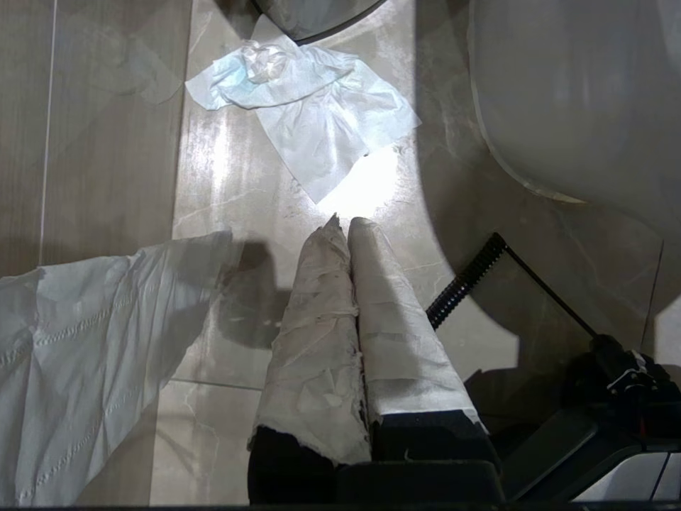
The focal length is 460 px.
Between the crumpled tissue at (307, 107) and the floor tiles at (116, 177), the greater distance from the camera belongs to the crumpled tissue.
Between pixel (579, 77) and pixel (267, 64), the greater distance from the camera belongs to pixel (267, 64).
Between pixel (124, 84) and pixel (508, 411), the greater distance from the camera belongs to pixel (508, 411).
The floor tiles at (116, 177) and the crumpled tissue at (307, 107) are 9.9in apart.
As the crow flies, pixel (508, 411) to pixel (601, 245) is 10.3in.
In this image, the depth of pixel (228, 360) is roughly 23.8in.
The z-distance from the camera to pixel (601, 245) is 25.4in.
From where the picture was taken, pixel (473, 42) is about 23.3in away.
